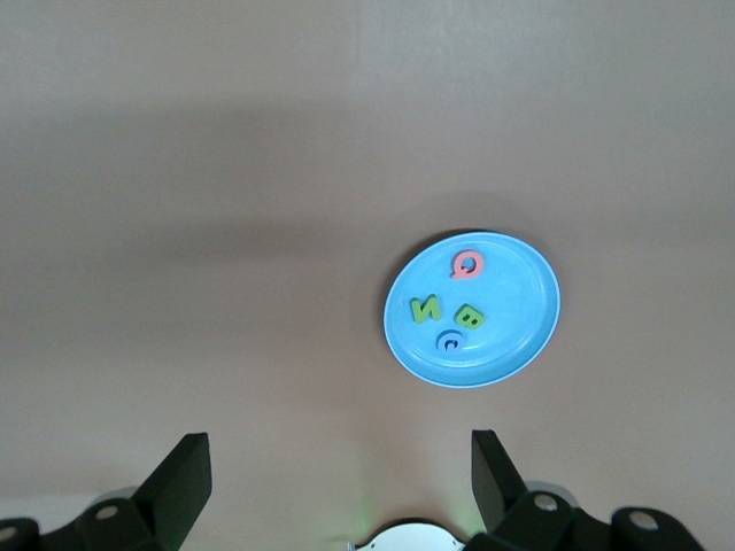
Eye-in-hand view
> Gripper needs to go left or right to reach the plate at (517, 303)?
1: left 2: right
2
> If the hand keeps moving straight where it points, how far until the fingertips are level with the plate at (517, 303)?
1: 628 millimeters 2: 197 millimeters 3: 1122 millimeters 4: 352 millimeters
4
